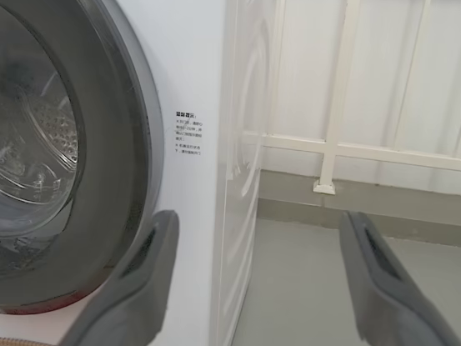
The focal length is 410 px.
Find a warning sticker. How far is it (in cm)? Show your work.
Position in the image: (189, 126)
Edge pixels: (187, 153), (189, 112)
Apparent size = sqrt((189 - 187)^2 + (153 - 112)^2) = 41 px
Actual size: about 4.6 cm
Depth = focal length * actual size / apparent size = 410 * 4.6 / 41 = 46.0 cm
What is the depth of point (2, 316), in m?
0.573
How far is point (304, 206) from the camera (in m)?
1.226
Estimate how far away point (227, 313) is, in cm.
65.4
